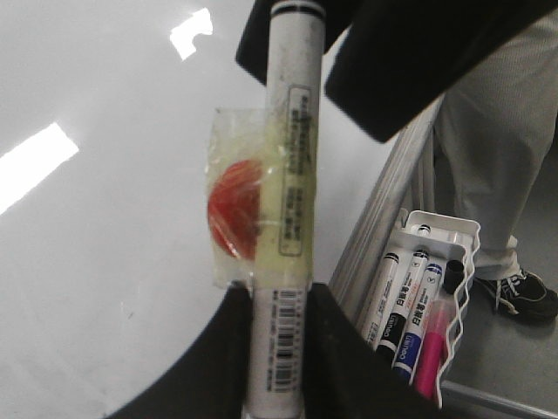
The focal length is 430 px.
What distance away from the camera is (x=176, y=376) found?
0.233ft

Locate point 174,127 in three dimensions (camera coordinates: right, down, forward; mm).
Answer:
(-53, -33, 220)

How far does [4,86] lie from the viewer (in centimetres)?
19.6

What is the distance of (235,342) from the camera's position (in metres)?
0.083

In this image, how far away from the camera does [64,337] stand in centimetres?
15.7

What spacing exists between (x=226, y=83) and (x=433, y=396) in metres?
0.271

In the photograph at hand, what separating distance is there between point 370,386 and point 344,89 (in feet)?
0.232

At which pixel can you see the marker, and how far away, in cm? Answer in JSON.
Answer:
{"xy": [282, 218], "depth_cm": 10.2}

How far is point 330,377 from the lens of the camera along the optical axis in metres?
0.076

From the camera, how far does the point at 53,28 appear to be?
0.741 ft

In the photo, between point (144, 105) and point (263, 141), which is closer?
point (263, 141)

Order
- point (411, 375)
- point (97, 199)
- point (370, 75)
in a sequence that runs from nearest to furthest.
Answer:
point (370, 75) → point (97, 199) → point (411, 375)

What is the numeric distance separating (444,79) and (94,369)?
0.488ft

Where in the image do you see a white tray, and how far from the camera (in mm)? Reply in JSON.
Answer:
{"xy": [453, 231], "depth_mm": 461}

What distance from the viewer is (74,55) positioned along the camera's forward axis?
0.221 m

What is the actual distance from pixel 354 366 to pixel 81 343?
0.397 feet

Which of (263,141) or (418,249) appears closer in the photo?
(263,141)

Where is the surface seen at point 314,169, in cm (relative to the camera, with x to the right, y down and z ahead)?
(0.9, -0.6, 10.6)

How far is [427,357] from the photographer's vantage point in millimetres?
344
